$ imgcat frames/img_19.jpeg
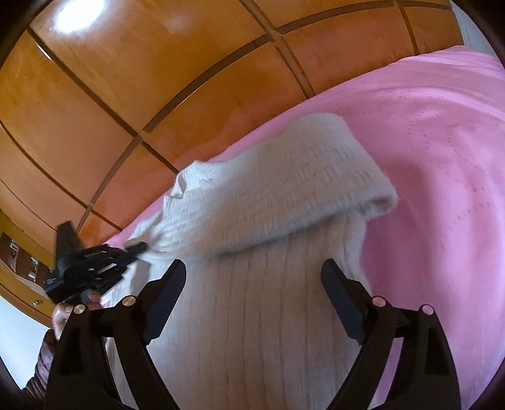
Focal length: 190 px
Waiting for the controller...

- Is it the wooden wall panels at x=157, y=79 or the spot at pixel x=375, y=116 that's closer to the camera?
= spot at pixel x=375, y=116
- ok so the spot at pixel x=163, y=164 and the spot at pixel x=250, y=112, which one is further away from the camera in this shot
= spot at pixel x=163, y=164
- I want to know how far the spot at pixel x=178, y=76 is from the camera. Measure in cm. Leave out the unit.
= 30.7
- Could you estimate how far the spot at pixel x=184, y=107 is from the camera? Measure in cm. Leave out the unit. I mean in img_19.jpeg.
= 36.5
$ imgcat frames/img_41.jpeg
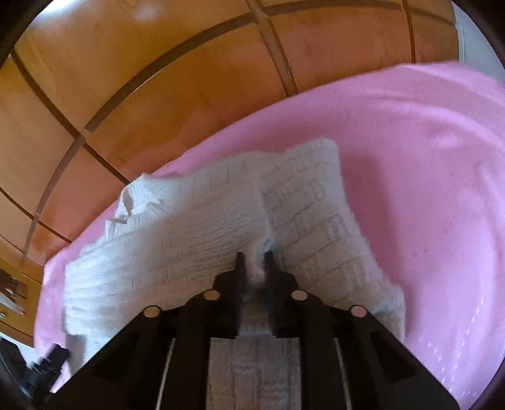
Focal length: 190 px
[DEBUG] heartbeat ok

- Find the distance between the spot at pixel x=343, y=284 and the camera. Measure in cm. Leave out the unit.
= 8.8
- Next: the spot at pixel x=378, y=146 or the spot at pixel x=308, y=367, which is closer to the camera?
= spot at pixel x=308, y=367
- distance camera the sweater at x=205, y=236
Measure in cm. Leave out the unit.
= 15.3
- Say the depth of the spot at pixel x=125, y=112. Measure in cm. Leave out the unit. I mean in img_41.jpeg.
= 26.0
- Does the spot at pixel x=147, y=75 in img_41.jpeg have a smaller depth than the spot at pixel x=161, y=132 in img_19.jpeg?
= Yes
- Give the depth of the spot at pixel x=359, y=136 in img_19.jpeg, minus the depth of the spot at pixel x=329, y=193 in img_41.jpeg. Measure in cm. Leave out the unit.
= 8.2
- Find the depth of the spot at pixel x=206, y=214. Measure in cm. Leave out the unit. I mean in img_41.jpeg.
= 16.6
